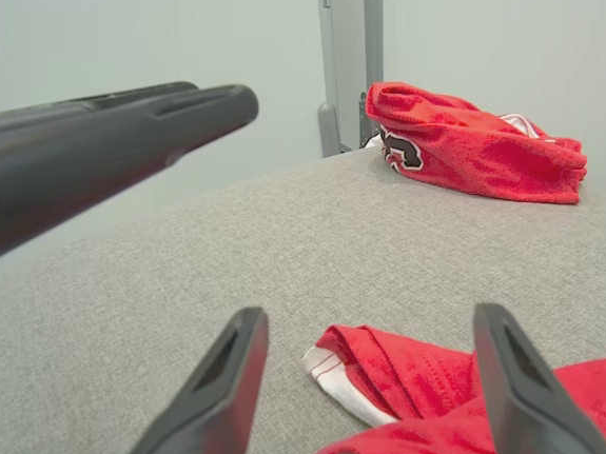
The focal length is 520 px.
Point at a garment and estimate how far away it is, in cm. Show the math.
Pixel: (470, 151)
Opposite edges: (374, 122), (582, 178)
Apparent size = sqrt((582 - 374)**2 + (178 - 122)**2) = 215 px
Actual size ~ 18.1 cm
Depth = focal length * actual size / apparent size = 520 * 18.1 / 215 = 43.8 cm
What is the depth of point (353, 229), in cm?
38.4
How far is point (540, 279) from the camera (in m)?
0.313
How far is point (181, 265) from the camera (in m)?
0.363
